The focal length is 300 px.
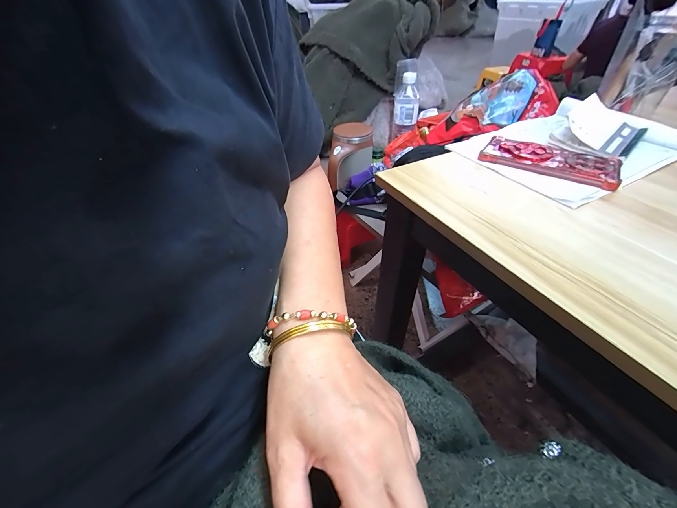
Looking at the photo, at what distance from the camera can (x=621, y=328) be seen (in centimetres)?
22.4

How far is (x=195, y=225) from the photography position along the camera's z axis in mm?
131

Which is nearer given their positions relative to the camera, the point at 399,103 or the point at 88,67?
the point at 88,67

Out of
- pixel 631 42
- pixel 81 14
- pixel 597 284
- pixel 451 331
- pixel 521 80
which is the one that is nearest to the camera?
pixel 81 14

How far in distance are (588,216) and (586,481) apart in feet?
0.895

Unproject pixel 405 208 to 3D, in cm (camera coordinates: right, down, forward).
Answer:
(8.7, -5.8, 38.6)

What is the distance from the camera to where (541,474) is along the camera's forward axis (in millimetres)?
171

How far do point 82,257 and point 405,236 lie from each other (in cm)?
36.6

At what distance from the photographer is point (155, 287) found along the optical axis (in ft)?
0.411

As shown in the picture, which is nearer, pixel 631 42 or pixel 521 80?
pixel 631 42

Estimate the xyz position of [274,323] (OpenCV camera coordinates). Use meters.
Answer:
(-0.043, 0.047, 0.202)

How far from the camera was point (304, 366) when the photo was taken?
178mm

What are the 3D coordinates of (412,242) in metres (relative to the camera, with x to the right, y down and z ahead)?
(0.104, -0.016, 0.420)

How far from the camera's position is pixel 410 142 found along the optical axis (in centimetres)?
81.4

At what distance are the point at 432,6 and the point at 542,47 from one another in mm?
1908

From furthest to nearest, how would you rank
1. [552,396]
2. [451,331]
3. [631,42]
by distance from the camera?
[451,331] → [552,396] → [631,42]

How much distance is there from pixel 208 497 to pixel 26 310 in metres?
0.176

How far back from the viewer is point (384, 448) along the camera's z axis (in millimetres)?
150

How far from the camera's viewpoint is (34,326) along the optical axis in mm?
102

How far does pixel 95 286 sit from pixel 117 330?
0.063ft

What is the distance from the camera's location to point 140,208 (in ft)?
0.394

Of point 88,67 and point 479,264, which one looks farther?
point 479,264

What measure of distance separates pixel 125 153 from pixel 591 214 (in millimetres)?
427
